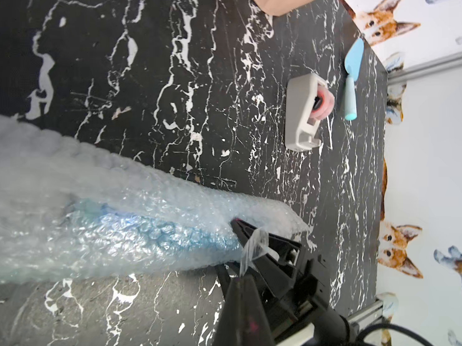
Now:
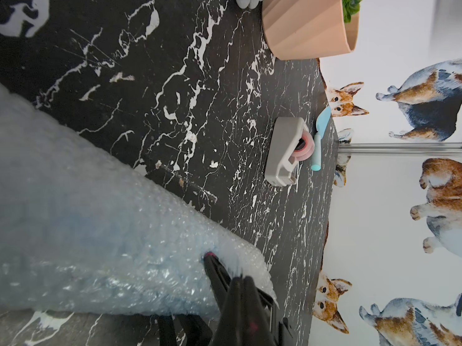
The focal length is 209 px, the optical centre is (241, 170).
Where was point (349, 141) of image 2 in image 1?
[401, 66]
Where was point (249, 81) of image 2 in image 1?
[245, 57]
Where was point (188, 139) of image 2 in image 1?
[193, 139]
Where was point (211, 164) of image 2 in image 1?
[222, 153]
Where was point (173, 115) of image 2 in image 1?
[174, 124]
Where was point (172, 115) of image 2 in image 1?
[173, 124]
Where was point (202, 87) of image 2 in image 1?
[194, 87]
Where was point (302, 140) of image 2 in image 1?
[319, 97]
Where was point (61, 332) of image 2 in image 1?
[134, 304]
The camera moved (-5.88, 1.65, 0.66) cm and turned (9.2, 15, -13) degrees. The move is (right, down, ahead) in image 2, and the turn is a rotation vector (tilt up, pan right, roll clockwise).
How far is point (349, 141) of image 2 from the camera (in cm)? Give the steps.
In image 1: (401, 66)
Lens distortion: small, but non-square pixels can throw off triangulation
Depth by eye ≈ 84.7 cm
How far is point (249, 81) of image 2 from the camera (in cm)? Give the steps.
In image 1: (245, 57)
Lens distortion: small, but non-square pixels can throw off triangulation
Depth by eye ≈ 31.1 cm
